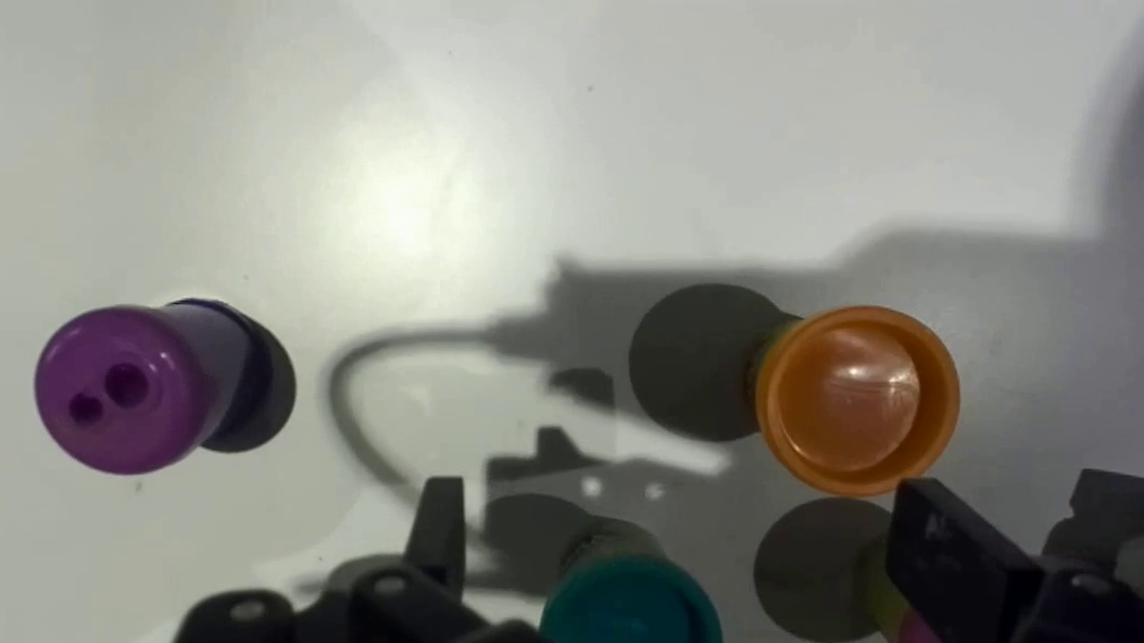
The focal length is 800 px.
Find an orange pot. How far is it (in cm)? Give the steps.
Pixel: (857, 389)
Edges: (760, 425), (956, 376)
Size in the image = √((956 − 760)² + (425 − 376)²) = 202 px
True size ≈ 5.0 cm
Depth = focal length × true size ÷ size in the image = 800 × 5.0 ÷ 202 = 19.8 cm
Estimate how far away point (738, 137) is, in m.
0.248
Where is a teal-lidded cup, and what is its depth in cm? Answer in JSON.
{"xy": [630, 617], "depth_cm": 22.3}
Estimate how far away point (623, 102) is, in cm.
24.8
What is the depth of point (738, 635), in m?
0.274
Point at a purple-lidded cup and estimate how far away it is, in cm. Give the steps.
Pixel: (142, 370)
Edges: (141, 306), (154, 469)
Size in the image = √((154 − 141)² + (469 − 306)²) = 164 px
True size ≈ 4.2 cm
Depth = focal length × true size ÷ size in the image = 800 × 4.2 ÷ 164 = 20.5 cm
